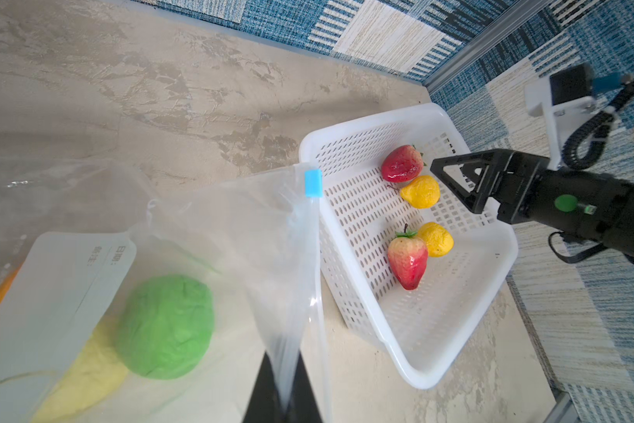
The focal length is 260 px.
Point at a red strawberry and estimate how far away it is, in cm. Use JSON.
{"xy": [408, 248], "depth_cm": 38.2}
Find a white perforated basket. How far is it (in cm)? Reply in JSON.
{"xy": [423, 323], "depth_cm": 33.0}
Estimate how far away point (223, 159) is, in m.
0.343
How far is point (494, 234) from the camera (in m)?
0.433
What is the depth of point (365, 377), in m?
0.335
